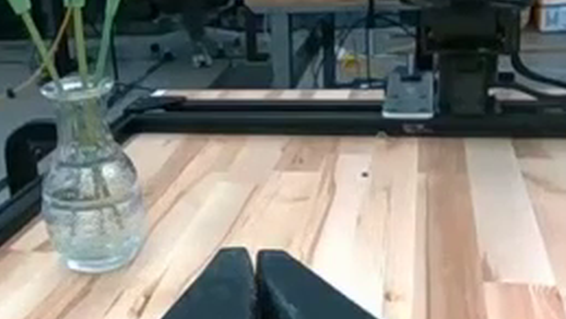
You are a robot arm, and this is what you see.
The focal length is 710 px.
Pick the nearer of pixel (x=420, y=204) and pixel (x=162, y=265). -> Pixel (x=162, y=265).
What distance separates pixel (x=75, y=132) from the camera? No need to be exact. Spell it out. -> Four hundred seventy-four millimetres.
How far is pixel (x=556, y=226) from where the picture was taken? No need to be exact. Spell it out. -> Five hundred fifty-two millimetres.
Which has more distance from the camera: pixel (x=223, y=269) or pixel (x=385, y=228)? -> Pixel (x=385, y=228).
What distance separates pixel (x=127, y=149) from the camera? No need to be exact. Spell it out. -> Seven hundred fifty-one millimetres.
